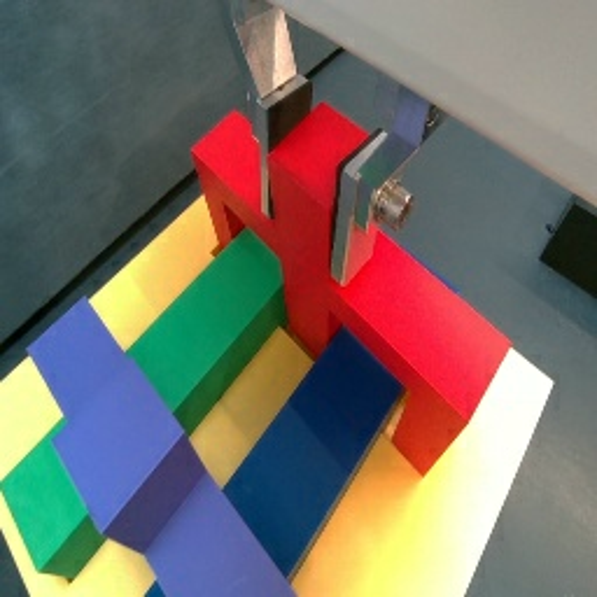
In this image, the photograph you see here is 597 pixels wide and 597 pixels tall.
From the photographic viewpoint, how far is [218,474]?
7.22 inches

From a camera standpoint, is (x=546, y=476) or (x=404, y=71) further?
(x=546, y=476)

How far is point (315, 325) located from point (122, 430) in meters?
0.098

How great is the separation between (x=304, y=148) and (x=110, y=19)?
27.1 cm

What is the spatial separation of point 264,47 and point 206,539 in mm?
130

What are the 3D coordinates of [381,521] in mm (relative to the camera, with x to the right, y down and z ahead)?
(42, 78, 171)

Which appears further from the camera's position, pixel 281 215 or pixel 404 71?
pixel 281 215

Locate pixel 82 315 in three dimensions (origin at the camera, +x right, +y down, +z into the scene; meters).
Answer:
(-0.099, 0.005, 0.172)

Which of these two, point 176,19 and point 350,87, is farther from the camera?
point 350,87

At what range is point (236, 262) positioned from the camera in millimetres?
203

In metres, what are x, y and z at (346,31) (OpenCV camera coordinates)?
(0.012, -0.043, 0.077)

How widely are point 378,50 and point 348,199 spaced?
4.2 cm

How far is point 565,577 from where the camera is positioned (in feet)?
0.675

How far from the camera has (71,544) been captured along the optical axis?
0.151 meters

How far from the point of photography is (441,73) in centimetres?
6.6

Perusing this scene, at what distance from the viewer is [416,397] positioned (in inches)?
5.53

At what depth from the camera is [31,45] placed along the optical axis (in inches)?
10.87

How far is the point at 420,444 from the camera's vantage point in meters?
0.159

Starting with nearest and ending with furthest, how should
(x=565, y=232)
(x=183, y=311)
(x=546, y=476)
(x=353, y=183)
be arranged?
(x=353, y=183)
(x=183, y=311)
(x=546, y=476)
(x=565, y=232)

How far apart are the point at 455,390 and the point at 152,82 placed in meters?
0.317

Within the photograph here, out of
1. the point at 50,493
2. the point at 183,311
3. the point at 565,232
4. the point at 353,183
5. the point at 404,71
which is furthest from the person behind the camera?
the point at 565,232

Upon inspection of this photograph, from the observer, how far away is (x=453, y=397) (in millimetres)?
125

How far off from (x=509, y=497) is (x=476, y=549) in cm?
7.8
